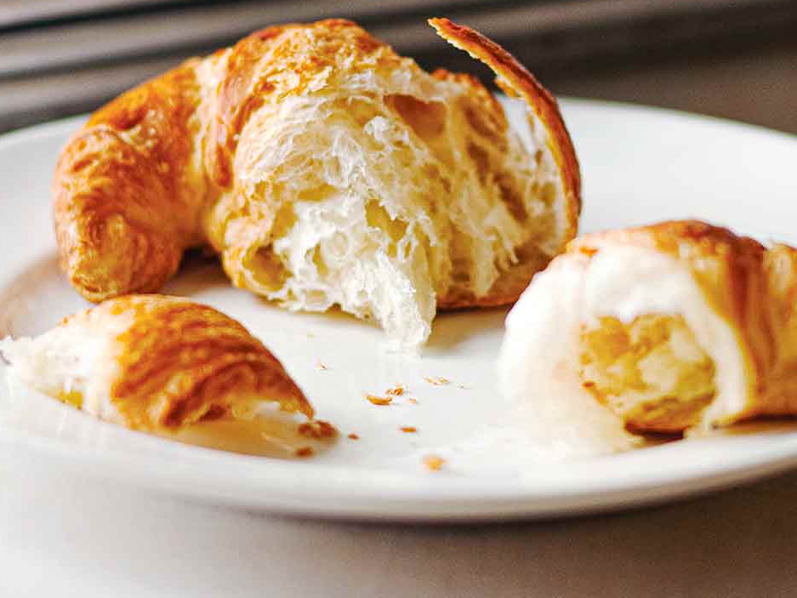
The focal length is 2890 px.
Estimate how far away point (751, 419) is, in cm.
46.1
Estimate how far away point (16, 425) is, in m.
0.45
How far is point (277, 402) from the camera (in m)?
0.47
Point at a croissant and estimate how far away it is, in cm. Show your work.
Location: (323, 179)
Edge pixels: (54, 179), (577, 179)
Size in the image = 577 − 54 = 523 px
True size ≈ 9.4 cm
Distance from the camera = focal length × true size ÷ size in the image = 2890 × 9.4 ÷ 523 = 51.9 cm
